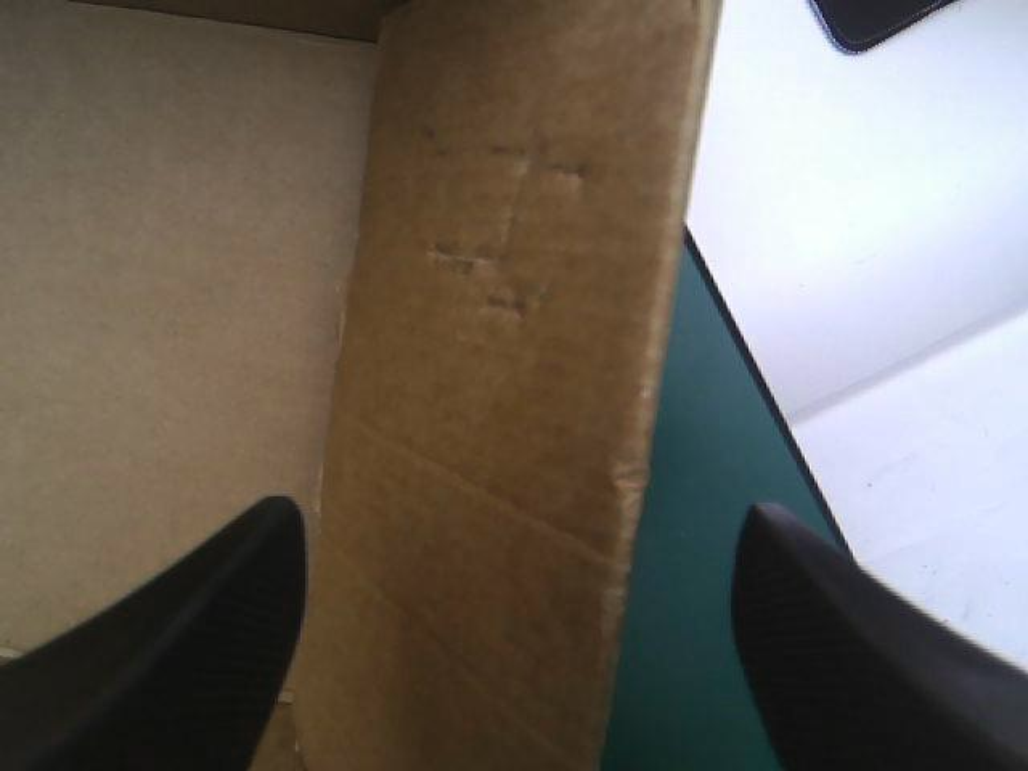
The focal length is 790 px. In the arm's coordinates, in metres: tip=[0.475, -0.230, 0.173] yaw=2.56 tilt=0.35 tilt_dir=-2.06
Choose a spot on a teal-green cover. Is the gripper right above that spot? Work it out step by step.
Teal-green cover: at (683, 715)
Spot straight below the gripper: (527, 458)
Offset right in the image: about 0.044 m
Offset up in the image: about -0.071 m
Image right, in the arm's axes = (cos(yaw), sin(yaw)) = (cos(2.56), sin(2.56)) = (-0.836, 0.549)
Image up, in the arm's axes = (-sin(yaw), cos(yaw)) = (-0.549, -0.836)
Move = offset right * image right + offset up * image up = 0.044 * (-0.836, 0.549) + (-0.071) * (-0.549, -0.836) = (0.002, 0.084) m
New position = tip + move = (0.475, -0.230) + (0.002, 0.084) = (0.477, -0.146) m
Length of the move = sqrt(0.002^2 + 0.084^2) = 0.084 m
Lined up (within 0.02 m)? 0.084 >= 0.02, so no
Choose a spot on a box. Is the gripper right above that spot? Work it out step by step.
Box: at (187, 180)
Spot straight below the gripper: (527, 458)
Offset right in the image: about -0.094 m
Offset up in the image: about 0.075 m
Image right, in the arm's axes = (cos(yaw), sin(yaw)) = (cos(2.56), sin(2.56)) = (-0.836, 0.549)
Image up, in the arm's axes = (-sin(yaw), cos(yaw)) = (-0.549, -0.836)
Move = offset right * image right + offset up * image up = -0.094 * (-0.836, 0.549) + 0.075 * (-0.549, -0.836) = (0.037, -0.114) m
New position = tip + move = (0.475, -0.230) + (0.037, -0.114) = (0.512, -0.344) m
Length of the move = sqrt(0.037^2 + (-0.114)^2) = 0.120 m
Lined up (within 0.02 m)? 0.120 >= 0.02, so no
